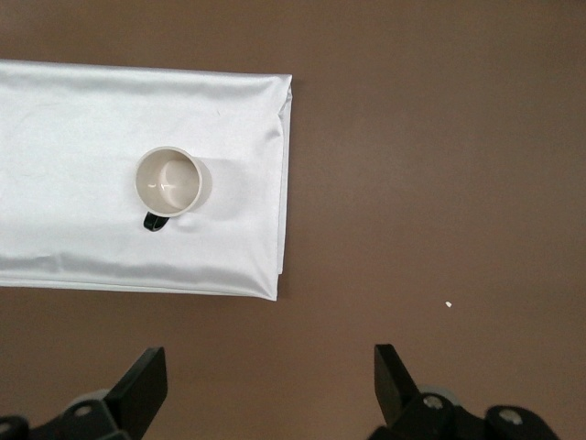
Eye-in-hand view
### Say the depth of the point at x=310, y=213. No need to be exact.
I'd say 57 cm.

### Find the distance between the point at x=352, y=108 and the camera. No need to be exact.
Its depth is about 56 cm.

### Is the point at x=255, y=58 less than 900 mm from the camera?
Yes.

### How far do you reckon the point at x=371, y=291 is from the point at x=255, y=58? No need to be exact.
About 41 cm, straight-line.

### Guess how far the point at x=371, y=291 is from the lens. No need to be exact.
I'd say 58 cm.

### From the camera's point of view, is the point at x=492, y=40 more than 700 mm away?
No.

